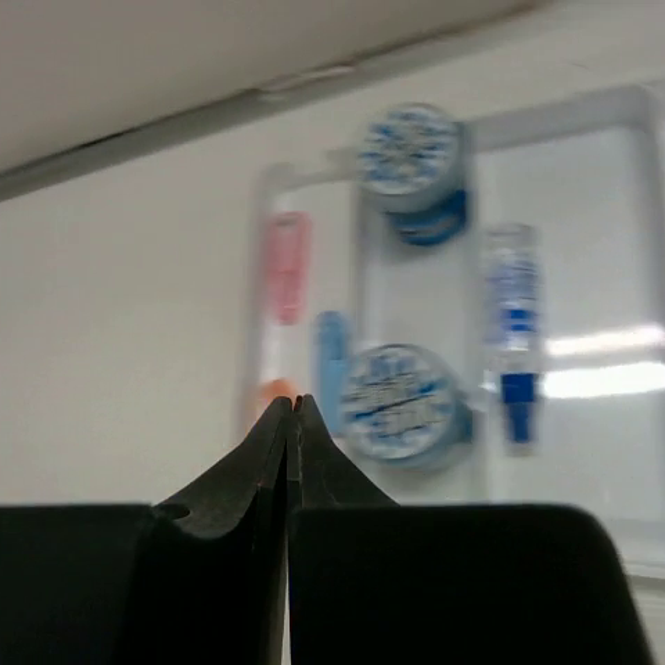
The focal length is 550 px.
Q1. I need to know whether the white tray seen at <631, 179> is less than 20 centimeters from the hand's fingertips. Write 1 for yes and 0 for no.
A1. 0

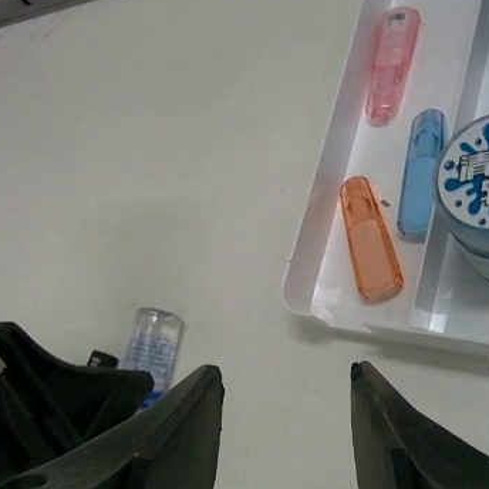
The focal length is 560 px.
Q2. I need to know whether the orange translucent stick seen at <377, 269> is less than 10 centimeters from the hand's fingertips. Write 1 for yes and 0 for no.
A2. 0

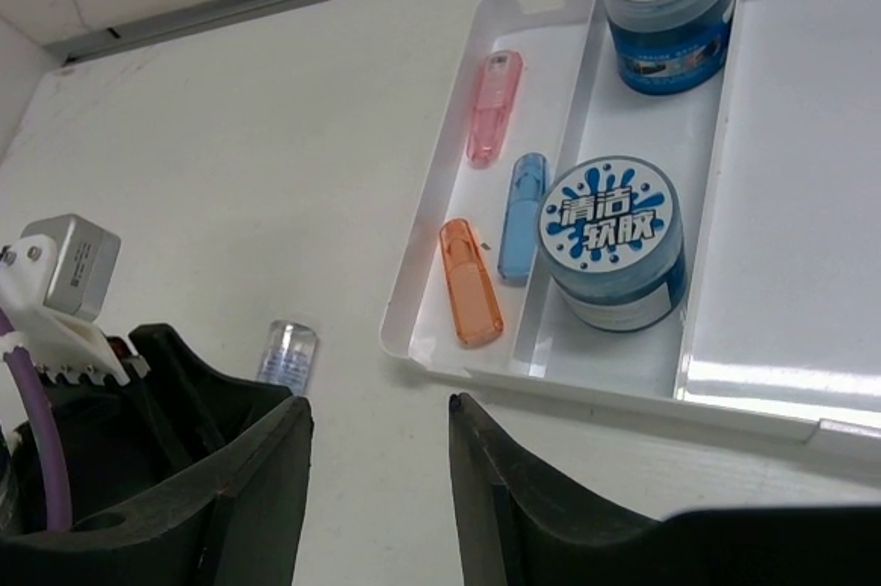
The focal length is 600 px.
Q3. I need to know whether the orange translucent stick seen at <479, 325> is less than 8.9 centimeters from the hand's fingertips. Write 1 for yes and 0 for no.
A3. 0

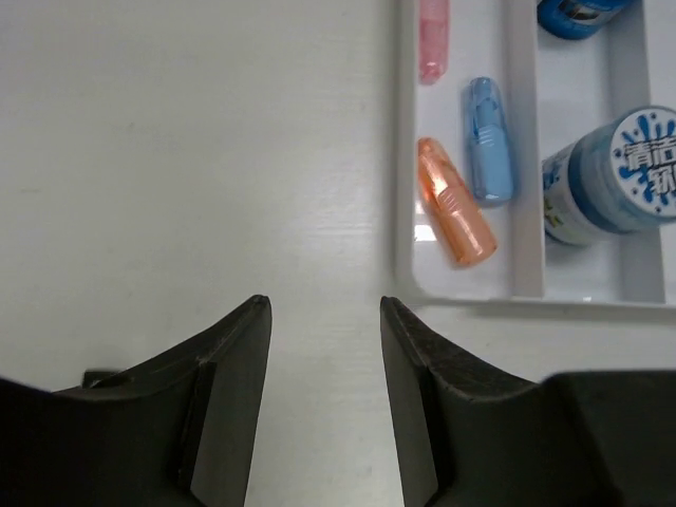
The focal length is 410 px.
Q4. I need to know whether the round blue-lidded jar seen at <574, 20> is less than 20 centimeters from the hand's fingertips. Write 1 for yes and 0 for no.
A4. 0

